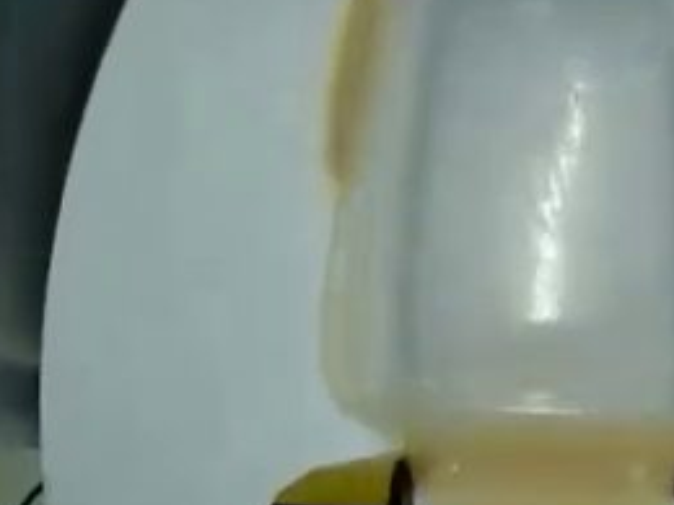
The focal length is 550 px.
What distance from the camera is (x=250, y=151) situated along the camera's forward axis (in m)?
0.235

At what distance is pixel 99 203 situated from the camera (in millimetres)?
264

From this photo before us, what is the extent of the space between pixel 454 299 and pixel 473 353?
0.018 meters

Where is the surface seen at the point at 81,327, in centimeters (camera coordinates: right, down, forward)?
(-13.2, 3.7, 25.4)

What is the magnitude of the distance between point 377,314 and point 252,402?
0.236 ft

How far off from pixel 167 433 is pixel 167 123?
14.1cm

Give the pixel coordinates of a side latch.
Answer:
(359, 63)

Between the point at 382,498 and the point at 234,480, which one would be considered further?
the point at 234,480

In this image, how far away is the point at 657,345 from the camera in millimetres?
141

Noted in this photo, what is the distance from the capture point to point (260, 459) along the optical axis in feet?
0.683

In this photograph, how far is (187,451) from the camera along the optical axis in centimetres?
22.1

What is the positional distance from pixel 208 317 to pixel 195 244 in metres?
0.032

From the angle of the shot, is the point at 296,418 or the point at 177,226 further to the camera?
the point at 177,226

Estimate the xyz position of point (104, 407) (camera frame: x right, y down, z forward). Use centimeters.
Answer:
(-11.7, 7.2, 24.1)

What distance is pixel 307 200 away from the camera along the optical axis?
220mm

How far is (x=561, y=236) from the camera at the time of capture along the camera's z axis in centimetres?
15.9

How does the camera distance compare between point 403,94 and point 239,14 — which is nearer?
point 403,94

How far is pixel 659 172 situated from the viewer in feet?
0.498

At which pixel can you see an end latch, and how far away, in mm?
(543, 485), 111 mm
